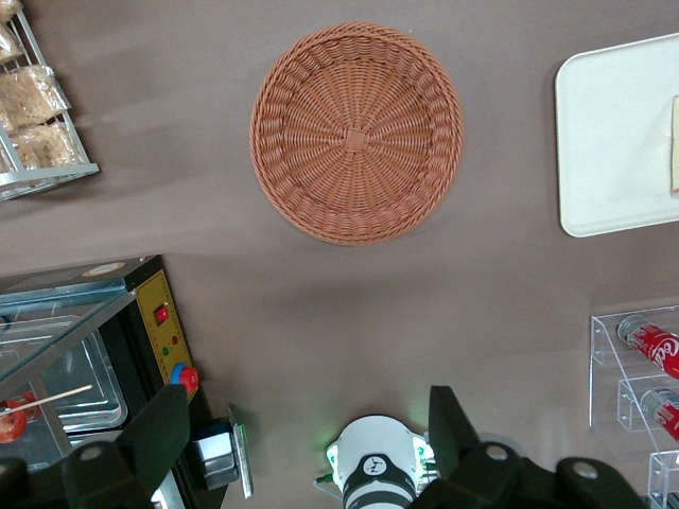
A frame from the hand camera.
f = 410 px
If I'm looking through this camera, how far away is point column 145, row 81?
603 millimeters

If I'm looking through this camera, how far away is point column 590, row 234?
642 millimeters

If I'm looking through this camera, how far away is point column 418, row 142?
602 millimeters

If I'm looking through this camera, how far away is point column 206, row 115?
614 millimeters

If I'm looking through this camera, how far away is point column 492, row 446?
105 millimeters

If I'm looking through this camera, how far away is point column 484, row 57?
578 millimeters

